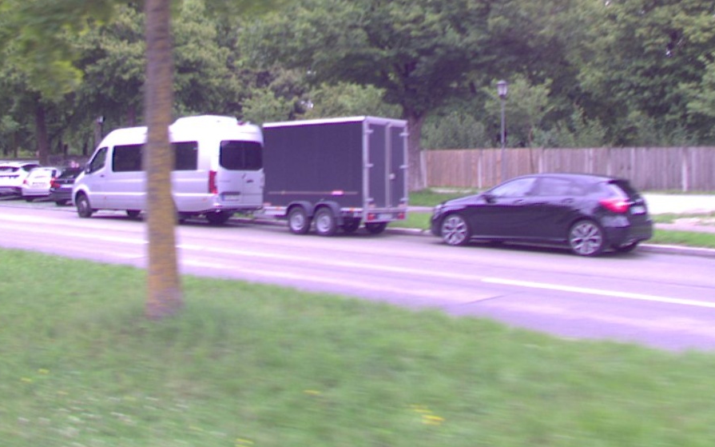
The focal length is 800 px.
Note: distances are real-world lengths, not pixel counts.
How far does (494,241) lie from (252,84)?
3912cm

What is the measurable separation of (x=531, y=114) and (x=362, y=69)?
845cm

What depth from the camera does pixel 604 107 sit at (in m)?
39.8

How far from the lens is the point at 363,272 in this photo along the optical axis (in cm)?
1156

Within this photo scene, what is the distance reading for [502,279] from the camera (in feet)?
35.6

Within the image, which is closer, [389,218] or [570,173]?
[389,218]

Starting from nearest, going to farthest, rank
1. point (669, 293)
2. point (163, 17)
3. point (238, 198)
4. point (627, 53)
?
point (163, 17), point (669, 293), point (238, 198), point (627, 53)

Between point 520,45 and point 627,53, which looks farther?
point 627,53

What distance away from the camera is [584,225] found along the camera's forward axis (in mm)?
13954

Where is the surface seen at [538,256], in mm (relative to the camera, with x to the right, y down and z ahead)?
(3186, 545, 14263)

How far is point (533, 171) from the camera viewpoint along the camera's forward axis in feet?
109

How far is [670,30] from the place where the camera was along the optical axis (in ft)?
110

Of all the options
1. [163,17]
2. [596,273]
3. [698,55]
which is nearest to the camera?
[163,17]

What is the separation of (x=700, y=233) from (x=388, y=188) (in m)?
6.34

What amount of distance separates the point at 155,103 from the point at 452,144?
111 feet

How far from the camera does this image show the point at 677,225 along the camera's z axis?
17830 millimetres

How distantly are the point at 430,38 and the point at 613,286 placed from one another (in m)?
14.0

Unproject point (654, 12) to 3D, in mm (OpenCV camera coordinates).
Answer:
(13040, -8969, 34570)

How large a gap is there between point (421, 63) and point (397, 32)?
1192 mm

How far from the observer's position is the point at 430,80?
83.5 ft

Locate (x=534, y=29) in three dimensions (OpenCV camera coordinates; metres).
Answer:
(5.16, -5.48, 22.94)

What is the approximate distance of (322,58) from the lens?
2190 centimetres
